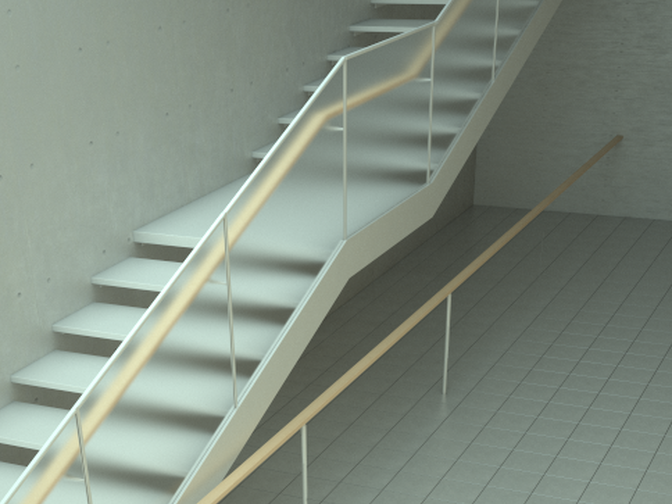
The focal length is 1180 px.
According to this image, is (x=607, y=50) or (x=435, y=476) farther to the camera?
(x=607, y=50)

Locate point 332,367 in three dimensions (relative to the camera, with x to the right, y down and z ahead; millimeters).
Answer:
(-22, 940, 10560)

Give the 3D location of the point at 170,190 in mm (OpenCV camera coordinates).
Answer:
(-1167, -397, 8994)

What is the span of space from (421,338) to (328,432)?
2.22 meters

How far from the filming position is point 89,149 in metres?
8.06

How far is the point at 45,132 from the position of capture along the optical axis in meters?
7.63

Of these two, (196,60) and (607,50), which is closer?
(196,60)

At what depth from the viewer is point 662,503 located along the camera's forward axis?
8016mm

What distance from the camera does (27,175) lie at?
747 cm

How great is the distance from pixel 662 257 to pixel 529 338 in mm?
2899

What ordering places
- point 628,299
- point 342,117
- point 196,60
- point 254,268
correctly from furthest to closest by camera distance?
point 628,299 > point 196,60 > point 342,117 > point 254,268

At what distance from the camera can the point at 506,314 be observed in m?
11.8

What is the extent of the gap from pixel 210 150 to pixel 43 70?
206 centimetres

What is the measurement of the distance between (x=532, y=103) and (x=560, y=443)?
686cm

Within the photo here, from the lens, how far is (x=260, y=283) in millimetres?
6915

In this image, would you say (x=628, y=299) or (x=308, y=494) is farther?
(x=628, y=299)

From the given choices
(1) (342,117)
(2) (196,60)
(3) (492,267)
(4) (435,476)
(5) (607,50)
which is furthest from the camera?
(5) (607,50)

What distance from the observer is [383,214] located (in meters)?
8.54

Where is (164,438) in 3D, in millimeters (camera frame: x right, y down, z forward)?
(-859, 878, 6032)

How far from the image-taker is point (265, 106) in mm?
10290

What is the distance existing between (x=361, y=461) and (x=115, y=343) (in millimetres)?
1932

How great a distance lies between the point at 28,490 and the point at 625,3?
1103cm

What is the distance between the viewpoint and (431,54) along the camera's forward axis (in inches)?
357
